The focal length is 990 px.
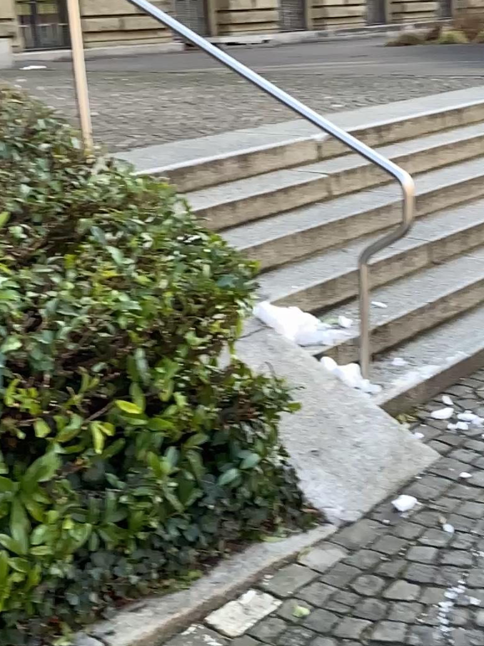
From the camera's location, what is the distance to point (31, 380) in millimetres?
2635

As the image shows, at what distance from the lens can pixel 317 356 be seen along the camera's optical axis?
396 cm

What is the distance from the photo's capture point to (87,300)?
2.69 meters

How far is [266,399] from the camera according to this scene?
3083 millimetres

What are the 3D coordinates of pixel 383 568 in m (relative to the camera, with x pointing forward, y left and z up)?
(2.97, -0.43, -0.73)

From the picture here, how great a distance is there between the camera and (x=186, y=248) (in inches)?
123

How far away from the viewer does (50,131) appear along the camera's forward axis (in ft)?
11.5

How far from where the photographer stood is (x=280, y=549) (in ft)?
10.1

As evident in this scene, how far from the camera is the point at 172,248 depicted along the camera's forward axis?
10.1 ft

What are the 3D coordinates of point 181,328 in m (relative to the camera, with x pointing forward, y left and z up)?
(2.95, 0.18, -0.02)

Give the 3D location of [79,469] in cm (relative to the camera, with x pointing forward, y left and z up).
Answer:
(263, 42, -38)

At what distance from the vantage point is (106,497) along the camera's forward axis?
2.67 m
